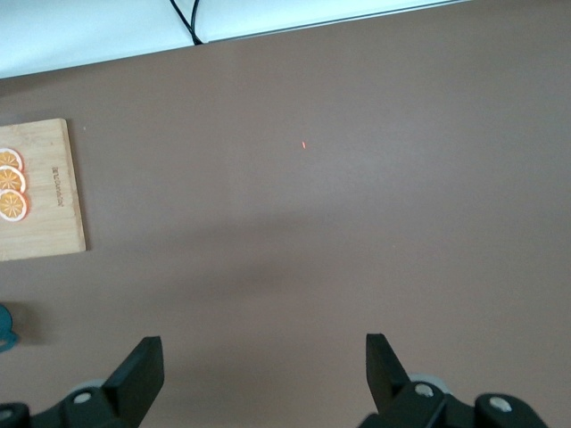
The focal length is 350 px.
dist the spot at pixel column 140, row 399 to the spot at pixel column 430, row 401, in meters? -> 0.100 m.
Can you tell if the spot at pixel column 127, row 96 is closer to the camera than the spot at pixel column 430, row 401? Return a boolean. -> False
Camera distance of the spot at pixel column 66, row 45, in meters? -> 0.598 m.
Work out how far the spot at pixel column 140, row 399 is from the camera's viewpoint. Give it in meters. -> 0.126 m.
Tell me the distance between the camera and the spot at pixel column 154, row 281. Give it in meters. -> 0.616 m.
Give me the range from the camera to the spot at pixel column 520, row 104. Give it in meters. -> 0.558 m.
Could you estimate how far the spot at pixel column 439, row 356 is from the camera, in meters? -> 0.587 m.
